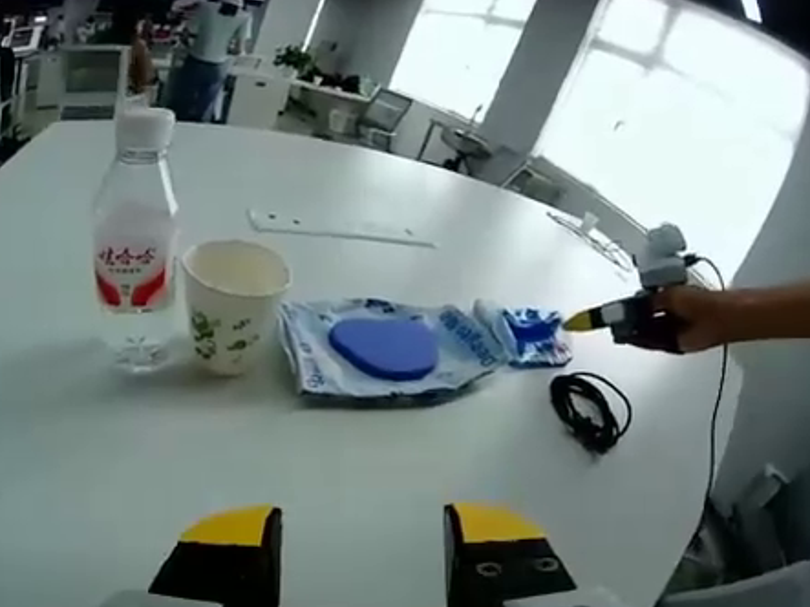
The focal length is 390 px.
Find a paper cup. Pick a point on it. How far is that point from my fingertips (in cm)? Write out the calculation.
Where the fingertips would meet: at (355, 488), depth ≈ 12.4 cm
Paper cup: at (236, 278), depth ≈ 27.0 cm
Forward = object depth - fingertip depth = 27.0 - 12.4 = 14.6 cm
Right of the fingertips ≈ -9.0 cm
Down from the fingertips ≈ -9.5 cm
Straight-line distance = √(forward² + right² + down²) = √(14.6² + (-9.0)² + (-9.5)²) = 19.6 cm
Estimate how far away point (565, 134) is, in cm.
232.1
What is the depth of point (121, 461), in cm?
19.1
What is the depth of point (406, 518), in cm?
23.0
